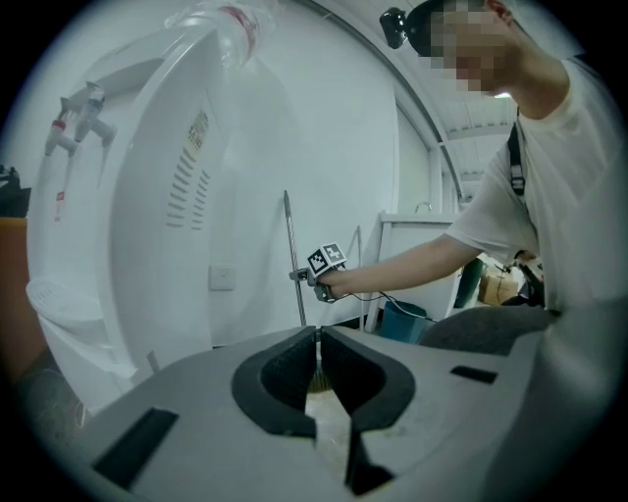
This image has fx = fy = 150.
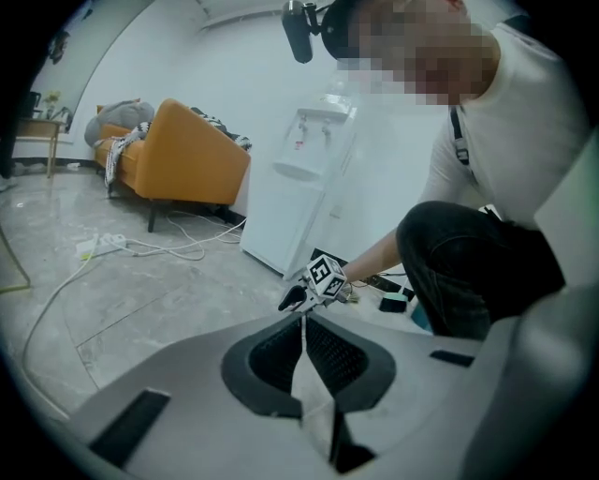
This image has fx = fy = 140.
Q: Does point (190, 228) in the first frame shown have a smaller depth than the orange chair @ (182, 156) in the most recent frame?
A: yep
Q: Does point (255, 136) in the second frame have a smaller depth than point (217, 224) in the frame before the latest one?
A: nope
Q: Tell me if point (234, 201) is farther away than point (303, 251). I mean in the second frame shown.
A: yep
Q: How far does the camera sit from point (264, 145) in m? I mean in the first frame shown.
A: 0.492
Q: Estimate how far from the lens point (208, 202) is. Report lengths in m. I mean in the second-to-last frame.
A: 0.299
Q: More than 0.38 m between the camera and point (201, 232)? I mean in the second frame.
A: yep
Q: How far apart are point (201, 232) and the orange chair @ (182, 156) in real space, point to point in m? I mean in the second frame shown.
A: 0.391
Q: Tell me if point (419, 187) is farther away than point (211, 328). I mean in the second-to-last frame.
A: yep
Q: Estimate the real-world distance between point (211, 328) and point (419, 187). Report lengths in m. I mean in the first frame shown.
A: 2.370
